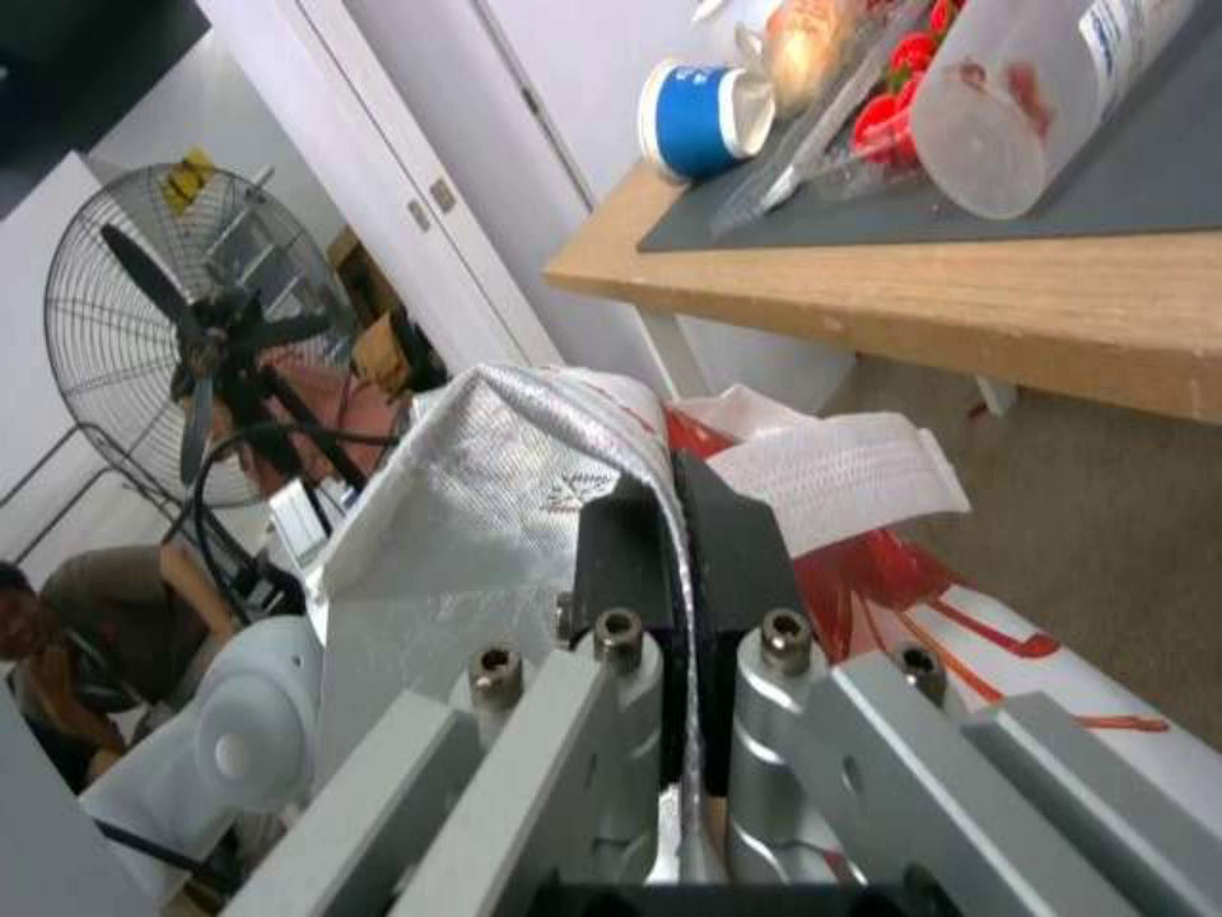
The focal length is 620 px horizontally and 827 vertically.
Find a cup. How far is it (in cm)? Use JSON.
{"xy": [702, 116], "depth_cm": 53.4}
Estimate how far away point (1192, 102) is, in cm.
22.0
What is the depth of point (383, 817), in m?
0.07
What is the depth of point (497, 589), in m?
0.18
